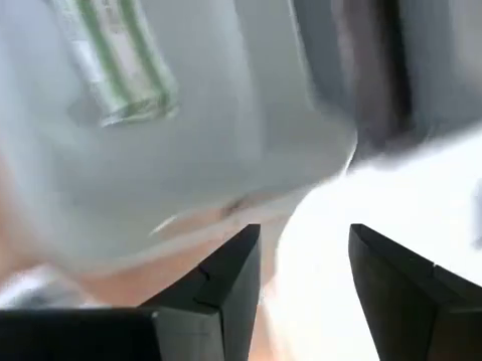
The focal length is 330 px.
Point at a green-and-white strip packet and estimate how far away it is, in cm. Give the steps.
Pixel: (130, 78)
Opposite edges: (82, 68), (152, 39)
Span in pixels = sqrt((152 - 82)**2 + (68 - 39)**2) = 76 px
Actual span ~ 4.1 cm
Distance = focal length * actual span / span in pixels = 330 * 4.1 / 76 = 17.8 cm
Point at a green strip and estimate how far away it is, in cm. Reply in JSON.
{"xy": [99, 37], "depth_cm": 17.2}
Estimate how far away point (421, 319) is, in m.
0.06
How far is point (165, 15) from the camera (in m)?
0.19
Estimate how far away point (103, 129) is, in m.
0.18
